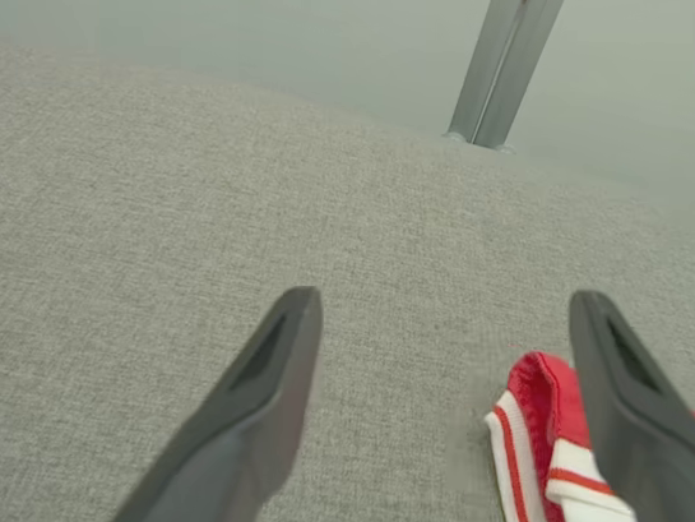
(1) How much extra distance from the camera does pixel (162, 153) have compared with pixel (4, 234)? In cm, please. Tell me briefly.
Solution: Approximately 7 centimetres.
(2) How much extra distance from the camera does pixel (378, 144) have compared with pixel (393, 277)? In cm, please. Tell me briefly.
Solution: Approximately 11 centimetres.
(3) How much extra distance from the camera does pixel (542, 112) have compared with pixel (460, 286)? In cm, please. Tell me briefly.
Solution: Approximately 44 centimetres.
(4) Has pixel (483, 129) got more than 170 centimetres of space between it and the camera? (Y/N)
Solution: N
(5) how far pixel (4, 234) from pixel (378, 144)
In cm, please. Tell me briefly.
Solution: The distance is about 21 centimetres.
